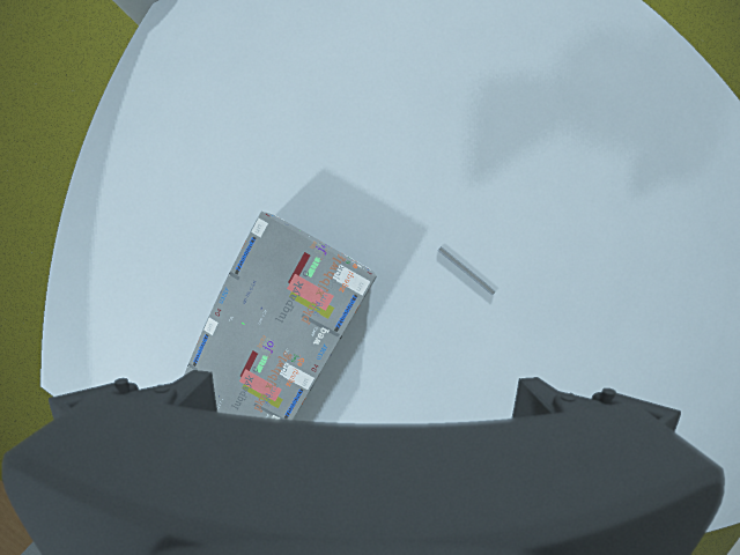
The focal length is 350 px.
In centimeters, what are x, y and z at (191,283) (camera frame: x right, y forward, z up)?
(-12.0, 21.7, -0.4)

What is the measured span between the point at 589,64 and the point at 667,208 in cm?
14.1

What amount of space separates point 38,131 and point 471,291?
1.504 meters

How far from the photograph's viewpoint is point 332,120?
0.211 m

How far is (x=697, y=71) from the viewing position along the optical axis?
21.6 cm

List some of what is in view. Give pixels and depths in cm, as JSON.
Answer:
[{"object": "box", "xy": [278, 319], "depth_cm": 18.8}]

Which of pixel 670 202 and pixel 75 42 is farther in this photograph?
pixel 75 42

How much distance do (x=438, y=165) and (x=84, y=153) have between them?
0.269 meters

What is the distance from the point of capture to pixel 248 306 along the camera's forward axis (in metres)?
0.186

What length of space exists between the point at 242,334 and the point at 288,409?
0.052 meters

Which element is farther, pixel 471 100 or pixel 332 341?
pixel 471 100

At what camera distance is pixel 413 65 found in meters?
0.209

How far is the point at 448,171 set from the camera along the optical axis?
0.714 feet

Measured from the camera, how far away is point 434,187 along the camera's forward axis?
0.717 feet

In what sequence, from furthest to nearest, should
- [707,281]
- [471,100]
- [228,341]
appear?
[707,281] > [471,100] > [228,341]

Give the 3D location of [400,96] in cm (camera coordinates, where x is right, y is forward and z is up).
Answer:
(2.0, 21.1, 11.9)

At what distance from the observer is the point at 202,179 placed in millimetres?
210

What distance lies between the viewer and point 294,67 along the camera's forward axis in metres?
0.205
